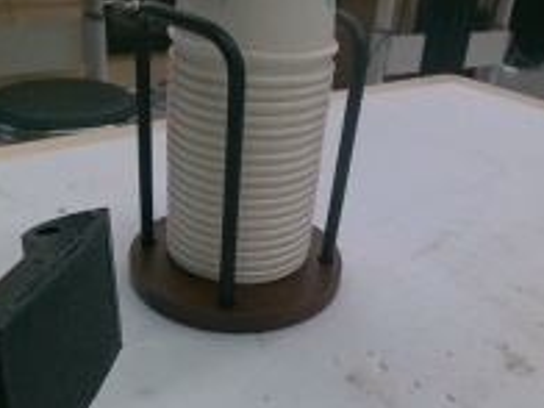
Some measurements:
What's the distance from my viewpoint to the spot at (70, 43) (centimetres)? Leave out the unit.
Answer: 190.3
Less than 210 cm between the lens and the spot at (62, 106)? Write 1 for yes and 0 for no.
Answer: 1
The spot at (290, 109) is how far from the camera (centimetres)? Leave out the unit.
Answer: 24.6
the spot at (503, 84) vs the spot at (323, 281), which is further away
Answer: spot at (503, 84)
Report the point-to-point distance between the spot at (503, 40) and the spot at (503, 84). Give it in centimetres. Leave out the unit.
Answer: 73.3
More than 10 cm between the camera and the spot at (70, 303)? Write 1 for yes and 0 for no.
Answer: 0
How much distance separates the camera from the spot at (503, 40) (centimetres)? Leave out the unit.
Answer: 258.9
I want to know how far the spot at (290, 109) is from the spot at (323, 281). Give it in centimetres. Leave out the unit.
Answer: 8.9
